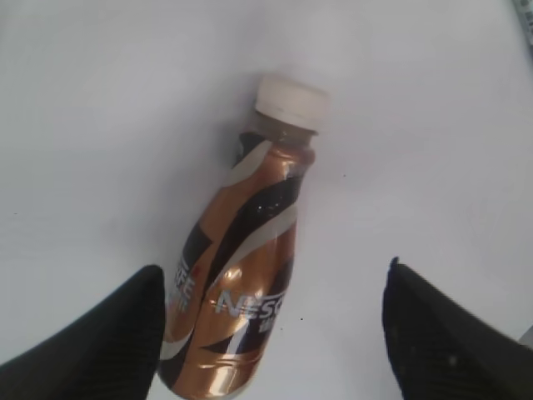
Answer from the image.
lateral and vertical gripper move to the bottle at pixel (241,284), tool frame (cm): left by 1.4, down by 3.6
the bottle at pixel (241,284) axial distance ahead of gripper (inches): 2.3
